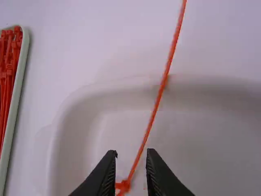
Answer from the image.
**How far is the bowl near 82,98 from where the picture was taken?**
~0.15 metres

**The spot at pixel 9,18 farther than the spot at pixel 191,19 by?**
~0.15 metres

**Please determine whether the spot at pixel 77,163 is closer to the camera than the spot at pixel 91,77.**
yes

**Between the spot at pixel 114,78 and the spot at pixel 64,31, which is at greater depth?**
the spot at pixel 64,31

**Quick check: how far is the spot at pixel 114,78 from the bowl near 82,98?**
~0.05 metres

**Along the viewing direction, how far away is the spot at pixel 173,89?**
~0.13 metres

